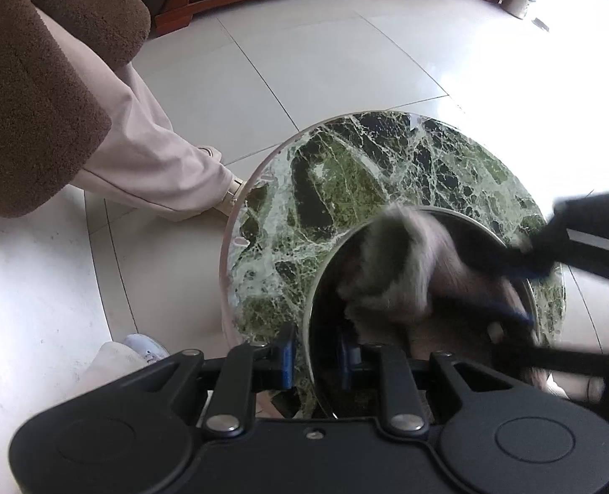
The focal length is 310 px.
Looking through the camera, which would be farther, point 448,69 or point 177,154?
point 448,69

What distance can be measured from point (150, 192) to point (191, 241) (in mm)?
223

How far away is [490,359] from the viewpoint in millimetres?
121

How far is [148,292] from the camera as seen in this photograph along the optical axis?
2.165 ft

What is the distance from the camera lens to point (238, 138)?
819 mm

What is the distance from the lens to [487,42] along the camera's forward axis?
1.124 m

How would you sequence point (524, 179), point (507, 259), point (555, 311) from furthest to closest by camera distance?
point (524, 179) > point (555, 311) > point (507, 259)

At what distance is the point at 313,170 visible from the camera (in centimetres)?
22.7

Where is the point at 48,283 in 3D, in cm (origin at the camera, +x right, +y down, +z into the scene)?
(-48.8, 6.1, 44.3)

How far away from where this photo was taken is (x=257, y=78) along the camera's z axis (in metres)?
0.914

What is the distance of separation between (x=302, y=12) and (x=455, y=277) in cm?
142.5

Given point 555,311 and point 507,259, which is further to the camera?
point 555,311

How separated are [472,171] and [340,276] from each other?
18.1 cm

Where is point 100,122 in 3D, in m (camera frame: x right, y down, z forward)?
(-0.260, -0.160, 0.313)

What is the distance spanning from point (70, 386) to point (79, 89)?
0.454 m

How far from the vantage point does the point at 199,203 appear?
0.632 meters

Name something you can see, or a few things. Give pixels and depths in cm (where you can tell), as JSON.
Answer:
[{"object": "round green marble table", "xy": [349, 171], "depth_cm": 22.9}, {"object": "white tiled floor", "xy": [308, 63], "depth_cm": 95.0}, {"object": "cloth", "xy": [395, 259]}, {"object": "brown fleece coat", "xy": [35, 96]}, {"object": "metal bowl", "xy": [313, 306]}]

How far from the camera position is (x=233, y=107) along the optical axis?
864mm
